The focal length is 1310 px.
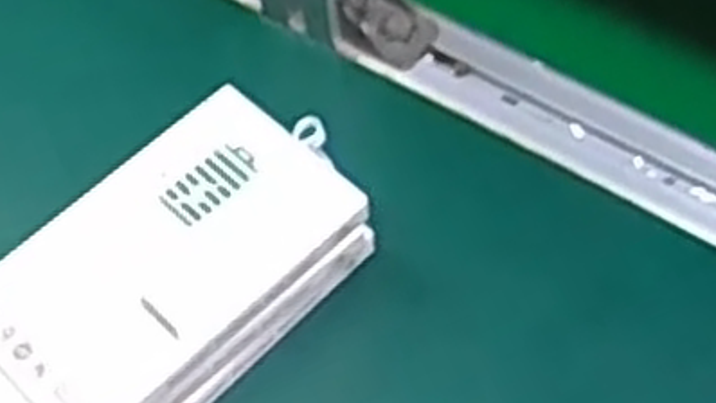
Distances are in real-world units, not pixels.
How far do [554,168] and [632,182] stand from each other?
3.1cm

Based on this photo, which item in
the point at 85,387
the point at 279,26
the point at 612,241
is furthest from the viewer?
the point at 279,26

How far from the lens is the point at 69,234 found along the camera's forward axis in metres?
0.471

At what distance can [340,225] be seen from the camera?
0.471 m

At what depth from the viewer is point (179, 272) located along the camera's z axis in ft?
1.510

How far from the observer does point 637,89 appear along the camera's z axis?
57.3 centimetres

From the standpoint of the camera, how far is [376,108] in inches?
21.87

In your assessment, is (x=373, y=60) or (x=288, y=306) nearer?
(x=288, y=306)

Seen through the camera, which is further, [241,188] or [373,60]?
[373,60]

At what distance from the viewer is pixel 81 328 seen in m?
0.449

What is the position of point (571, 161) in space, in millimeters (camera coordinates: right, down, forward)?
(87, -17, 534)

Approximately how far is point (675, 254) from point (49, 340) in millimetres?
239

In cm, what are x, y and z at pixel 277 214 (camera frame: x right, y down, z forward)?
(-2.9, 0.5, 47.3)

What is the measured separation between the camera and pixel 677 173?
0.529m

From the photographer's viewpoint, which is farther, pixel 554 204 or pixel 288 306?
pixel 554 204

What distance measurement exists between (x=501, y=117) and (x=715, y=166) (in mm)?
89

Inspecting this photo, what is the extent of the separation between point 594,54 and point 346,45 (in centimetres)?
11.3

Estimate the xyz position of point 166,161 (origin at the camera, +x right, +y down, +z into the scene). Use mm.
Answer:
(-71, -15, 485)

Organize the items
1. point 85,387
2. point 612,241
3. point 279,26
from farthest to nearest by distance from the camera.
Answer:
point 279,26, point 612,241, point 85,387

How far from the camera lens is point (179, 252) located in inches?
18.31

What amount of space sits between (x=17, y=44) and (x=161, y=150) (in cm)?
13.1

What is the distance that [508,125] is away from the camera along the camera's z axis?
0.545 metres

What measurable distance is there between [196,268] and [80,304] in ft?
0.138
